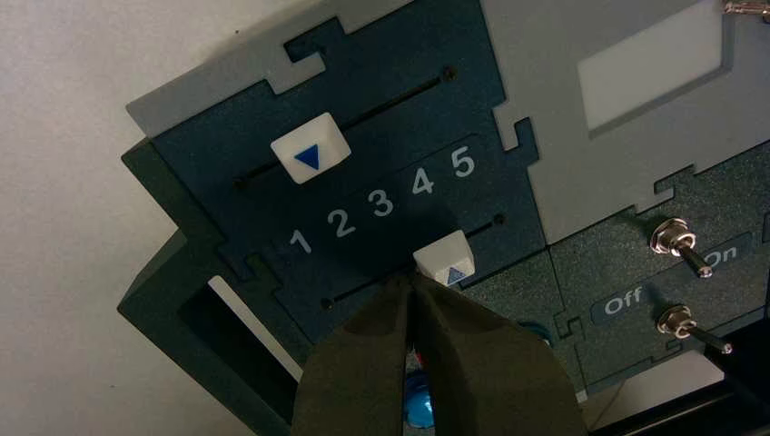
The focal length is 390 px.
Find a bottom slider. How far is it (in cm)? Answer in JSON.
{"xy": [443, 260], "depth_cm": 13.4}
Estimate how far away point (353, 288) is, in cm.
14.4
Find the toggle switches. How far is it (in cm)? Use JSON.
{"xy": [676, 240], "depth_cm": 15.5}
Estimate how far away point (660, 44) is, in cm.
12.4
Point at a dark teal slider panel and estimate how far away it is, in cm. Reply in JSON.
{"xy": [227, 136], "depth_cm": 11.1}
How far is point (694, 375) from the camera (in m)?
0.37
